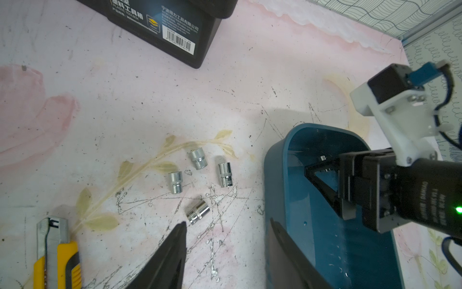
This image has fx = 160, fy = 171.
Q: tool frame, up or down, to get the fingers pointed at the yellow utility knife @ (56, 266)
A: Down.
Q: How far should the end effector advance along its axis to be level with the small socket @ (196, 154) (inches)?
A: 4.3 inches.
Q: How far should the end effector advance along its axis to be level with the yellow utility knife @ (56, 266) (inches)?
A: 0.6 inches.
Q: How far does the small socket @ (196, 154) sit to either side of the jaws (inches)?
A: Left by 1.5 inches.
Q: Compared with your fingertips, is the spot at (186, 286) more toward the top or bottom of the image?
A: Bottom.
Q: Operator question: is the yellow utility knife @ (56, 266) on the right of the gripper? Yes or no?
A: No.
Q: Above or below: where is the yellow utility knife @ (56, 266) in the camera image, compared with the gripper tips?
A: Below.
